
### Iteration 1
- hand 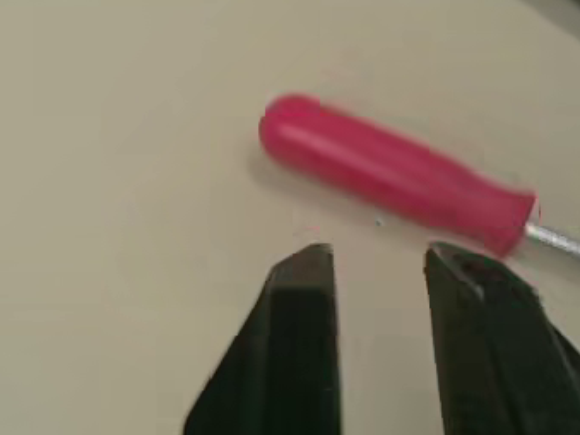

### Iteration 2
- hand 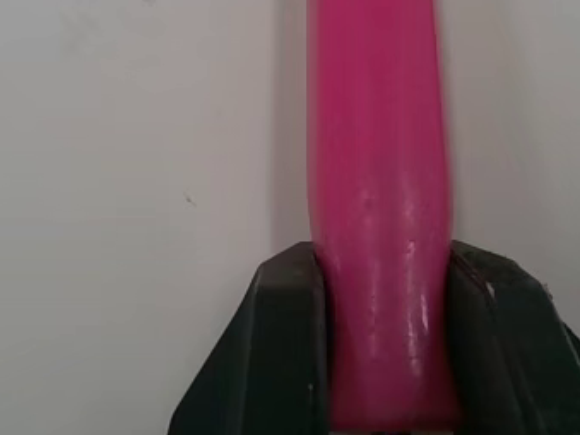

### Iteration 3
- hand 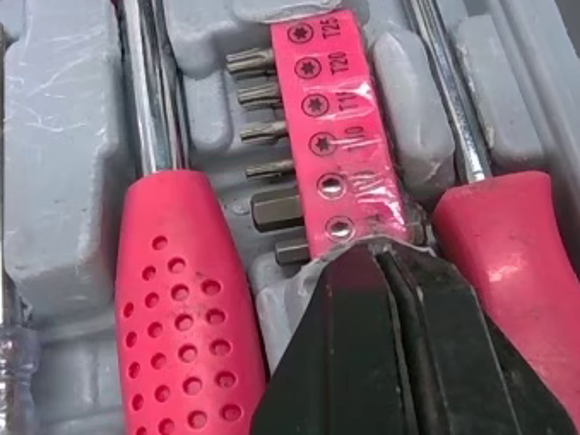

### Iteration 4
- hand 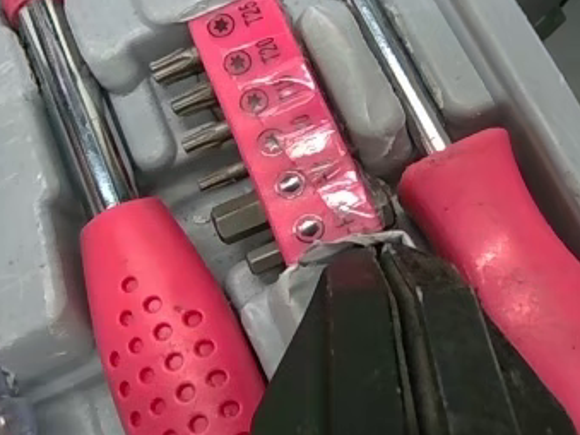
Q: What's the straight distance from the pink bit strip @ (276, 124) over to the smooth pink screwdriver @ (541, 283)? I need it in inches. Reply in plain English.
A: Around 1.8 inches, point to point.
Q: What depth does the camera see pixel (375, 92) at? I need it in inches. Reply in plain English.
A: Depth: 4.3 inches.
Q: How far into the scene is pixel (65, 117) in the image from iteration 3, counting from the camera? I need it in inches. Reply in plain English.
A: The camera is 4.8 inches from pixel (65, 117) in the image from iteration 3.
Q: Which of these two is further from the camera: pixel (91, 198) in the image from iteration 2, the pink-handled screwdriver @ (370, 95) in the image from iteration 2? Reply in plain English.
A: That's pixel (91, 198) in the image from iteration 2.
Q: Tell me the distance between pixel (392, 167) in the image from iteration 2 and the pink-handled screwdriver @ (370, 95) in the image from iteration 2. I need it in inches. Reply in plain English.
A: The distance is about 0.4 inches.
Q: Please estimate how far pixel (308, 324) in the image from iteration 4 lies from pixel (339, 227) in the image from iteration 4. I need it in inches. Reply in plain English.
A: My estimate is 0.9 inches.
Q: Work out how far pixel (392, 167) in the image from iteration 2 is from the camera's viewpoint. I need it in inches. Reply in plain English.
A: Around 3.5 inches.
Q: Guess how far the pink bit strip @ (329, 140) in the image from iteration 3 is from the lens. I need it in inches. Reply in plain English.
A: Depth: 4.5 inches.
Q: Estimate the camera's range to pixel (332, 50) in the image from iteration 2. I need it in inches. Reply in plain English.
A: I'd estimate 3.9 inches.
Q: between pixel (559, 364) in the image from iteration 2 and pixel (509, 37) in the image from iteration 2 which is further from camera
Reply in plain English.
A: Pixel (509, 37) in the image from iteration 2, I'd say.
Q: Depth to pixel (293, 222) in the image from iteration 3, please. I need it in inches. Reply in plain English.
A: About 4.4 inches from the camera.
